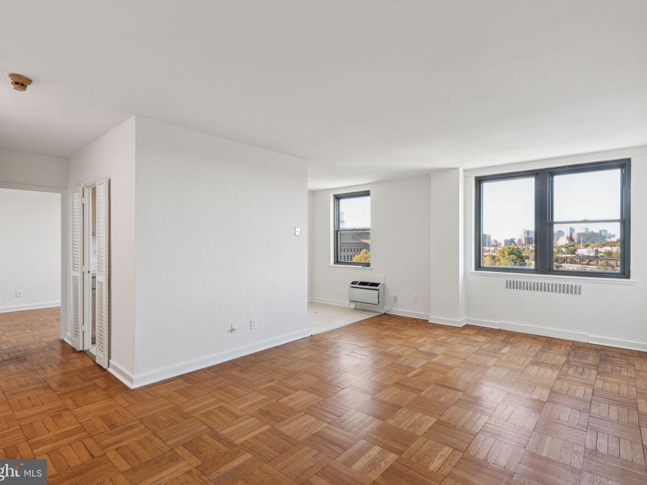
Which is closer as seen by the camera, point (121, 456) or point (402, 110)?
point (121, 456)

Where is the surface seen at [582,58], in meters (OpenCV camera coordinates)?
(1.61, -1.14, 2.16)

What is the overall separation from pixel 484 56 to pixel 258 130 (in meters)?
2.25

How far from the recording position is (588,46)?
2.03m

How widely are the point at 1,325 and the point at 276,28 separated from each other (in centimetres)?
650

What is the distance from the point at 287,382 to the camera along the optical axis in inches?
132

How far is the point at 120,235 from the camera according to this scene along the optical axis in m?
3.46

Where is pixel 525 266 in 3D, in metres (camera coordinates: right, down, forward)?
(3.04, 0.36, 5.25)

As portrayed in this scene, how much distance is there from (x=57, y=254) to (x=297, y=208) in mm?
5420

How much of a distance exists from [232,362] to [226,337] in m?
0.28

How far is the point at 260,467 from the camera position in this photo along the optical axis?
6.93 feet

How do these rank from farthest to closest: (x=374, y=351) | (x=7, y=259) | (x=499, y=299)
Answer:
(x=7, y=259) > (x=499, y=299) > (x=374, y=351)

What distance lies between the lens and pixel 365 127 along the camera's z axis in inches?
140

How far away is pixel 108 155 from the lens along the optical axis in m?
3.70

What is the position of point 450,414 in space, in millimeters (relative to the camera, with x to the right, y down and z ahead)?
(982, 1326, 2715)

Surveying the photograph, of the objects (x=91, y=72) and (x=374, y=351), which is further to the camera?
(x=374, y=351)

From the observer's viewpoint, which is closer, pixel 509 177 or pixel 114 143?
pixel 114 143

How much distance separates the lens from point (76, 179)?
446 cm

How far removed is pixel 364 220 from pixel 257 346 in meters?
3.74

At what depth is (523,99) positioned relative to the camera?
2817mm

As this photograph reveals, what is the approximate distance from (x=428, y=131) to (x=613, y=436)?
294 centimetres

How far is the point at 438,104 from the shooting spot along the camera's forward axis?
293 cm

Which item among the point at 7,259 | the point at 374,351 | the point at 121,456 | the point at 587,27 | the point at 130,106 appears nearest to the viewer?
the point at 587,27
